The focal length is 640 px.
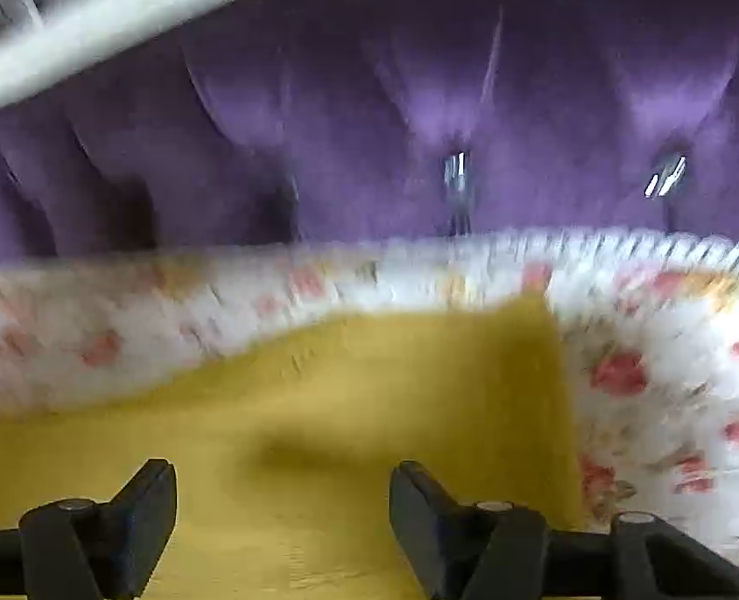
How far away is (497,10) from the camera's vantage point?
0.252 m

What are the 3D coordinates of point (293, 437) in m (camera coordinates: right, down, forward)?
(-0.027, 0.049, 0.229)

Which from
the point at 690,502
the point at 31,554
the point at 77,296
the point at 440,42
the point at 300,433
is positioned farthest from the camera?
the point at 77,296

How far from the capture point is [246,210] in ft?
1.103

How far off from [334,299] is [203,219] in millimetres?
105

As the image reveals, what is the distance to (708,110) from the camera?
0.776 ft

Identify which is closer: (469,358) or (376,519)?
(376,519)

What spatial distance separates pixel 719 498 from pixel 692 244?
4.67 inches

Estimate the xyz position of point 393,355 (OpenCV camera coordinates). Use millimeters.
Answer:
(9, 21, 248)

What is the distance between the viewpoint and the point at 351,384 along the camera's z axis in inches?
9.57

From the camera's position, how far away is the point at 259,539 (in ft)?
0.647

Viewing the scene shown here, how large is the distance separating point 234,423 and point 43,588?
0.584ft

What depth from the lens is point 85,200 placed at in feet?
1.247

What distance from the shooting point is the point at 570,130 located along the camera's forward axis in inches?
10.28

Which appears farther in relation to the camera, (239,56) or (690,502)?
(239,56)

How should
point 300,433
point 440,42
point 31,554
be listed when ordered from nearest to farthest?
1. point 31,554
2. point 300,433
3. point 440,42

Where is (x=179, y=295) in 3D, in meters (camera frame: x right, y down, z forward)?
(-0.097, -0.003, 0.328)

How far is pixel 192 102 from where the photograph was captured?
319mm

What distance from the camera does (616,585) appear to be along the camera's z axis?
0.241ft

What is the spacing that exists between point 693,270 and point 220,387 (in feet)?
0.661

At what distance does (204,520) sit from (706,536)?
0.163 meters

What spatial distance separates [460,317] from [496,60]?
0.356 feet

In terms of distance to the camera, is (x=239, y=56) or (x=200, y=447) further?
(x=239, y=56)
